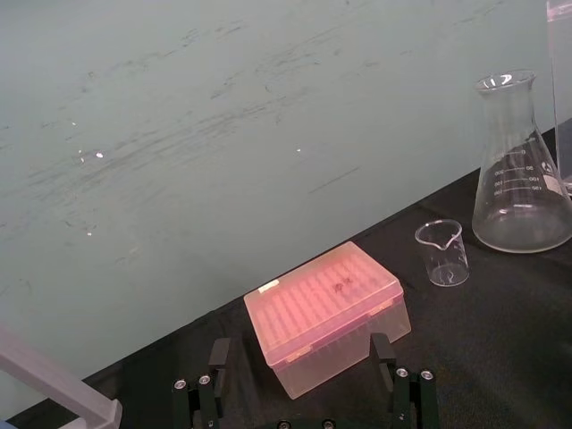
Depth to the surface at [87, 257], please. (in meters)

Maybe 0.583 meters.

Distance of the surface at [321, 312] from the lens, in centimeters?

Approximately 27.9 centimeters.

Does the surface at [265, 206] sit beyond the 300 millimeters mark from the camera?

yep

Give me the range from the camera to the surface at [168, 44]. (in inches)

Looks like 21.0 inches.

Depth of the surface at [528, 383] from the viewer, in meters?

0.216 meters from the camera.

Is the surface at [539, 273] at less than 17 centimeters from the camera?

nope

